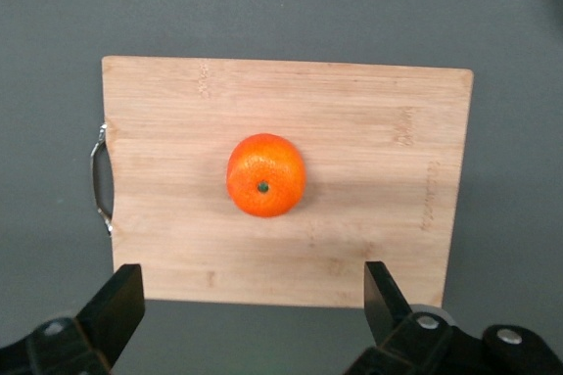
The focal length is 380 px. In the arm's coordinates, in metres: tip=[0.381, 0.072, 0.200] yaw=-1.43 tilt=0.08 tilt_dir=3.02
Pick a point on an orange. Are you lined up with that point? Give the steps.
Orange: pixel (266, 174)
Going straight down, the gripper lands at: (269, 192)
Gap right in the image ≈ -0.002 m
Gap up in the image ≈ 0.014 m
Image right, in the arm's axes = (cos(yaw), sin(yaw)) = (cos(-1.43), sin(-1.43)) = (0.140, -0.990)
Image up, in the arm's axes = (-sin(yaw), cos(yaw)) = (0.990, 0.140)
Move = gap right × image right + gap up × image up = -0.002 × (0.140, -0.990) + 0.014 × (0.990, 0.140) = (0.014, 0.004) m
Target = tip + move = (0.381, 0.072) + (0.014, 0.004) = (0.395, 0.076) m
Distance to move = √(0.014² + 0.004²) = 0.015 m
Lined up (within 0.02 m)? 0.015 < 0.02, so yes
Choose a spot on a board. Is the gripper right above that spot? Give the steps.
Board: pixel (377, 130)
Going straight down, the gripper lands at: (269, 192)
Gap right in the image ≈ 0.098 m
Gap up in the image ≈ 0.041 m
Image right, in the arm's axes = (cos(yaw), sin(yaw)) = (cos(-1.43), sin(-1.43)) = (0.140, -0.990)
Image up, in the arm's axes = (-sin(yaw), cos(yaw)) = (0.990, 0.140)
Move = gap right × image right + gap up × image up = 0.098 × (0.140, -0.990) + 0.041 × (0.990, 0.140) = (0.054, -0.091) m
Target = tip + move = (0.381, 0.072) + (0.054, -0.091) = (0.435, -0.019) m
Distance to move = √(0.054² + (-0.091)²) = 0.106 m
Lined up (within 0.02 m)? 0.106 ≥ 0.02, so no
